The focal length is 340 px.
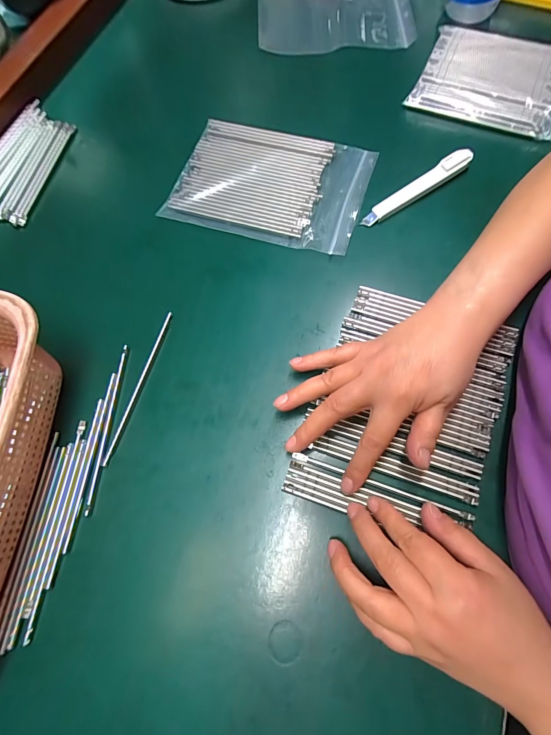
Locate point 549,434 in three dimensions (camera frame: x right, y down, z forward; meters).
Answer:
(0.171, 0.042, 0.193)

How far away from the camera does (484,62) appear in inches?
15.39

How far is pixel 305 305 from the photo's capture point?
1.061ft

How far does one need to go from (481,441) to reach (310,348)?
0.161 meters

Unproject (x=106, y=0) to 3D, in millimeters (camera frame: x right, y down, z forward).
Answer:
(-237, -520, 565)

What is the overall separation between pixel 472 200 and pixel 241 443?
336mm

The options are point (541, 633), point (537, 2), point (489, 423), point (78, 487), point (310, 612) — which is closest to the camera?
point (541, 633)

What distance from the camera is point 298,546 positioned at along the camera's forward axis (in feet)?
0.807

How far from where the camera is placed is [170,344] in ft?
1.078

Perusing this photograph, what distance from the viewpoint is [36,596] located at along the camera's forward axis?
0.844 ft

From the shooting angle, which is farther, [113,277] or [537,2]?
[537,2]

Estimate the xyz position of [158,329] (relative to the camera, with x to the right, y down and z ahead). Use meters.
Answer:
(-0.106, -0.033, 0.336)

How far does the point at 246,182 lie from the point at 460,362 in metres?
0.299

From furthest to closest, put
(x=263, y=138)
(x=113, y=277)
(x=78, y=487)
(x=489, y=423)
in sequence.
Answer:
(x=263, y=138) > (x=113, y=277) > (x=78, y=487) > (x=489, y=423)

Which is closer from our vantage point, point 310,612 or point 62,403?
point 310,612

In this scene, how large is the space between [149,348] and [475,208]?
13.89 inches

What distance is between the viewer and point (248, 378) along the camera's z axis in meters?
0.304

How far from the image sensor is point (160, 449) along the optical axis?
289 mm

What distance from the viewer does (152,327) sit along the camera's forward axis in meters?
0.337

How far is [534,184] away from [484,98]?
19.3cm

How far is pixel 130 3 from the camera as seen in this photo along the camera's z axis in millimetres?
565

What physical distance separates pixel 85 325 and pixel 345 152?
323 millimetres

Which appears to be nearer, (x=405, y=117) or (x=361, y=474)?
(x=361, y=474)
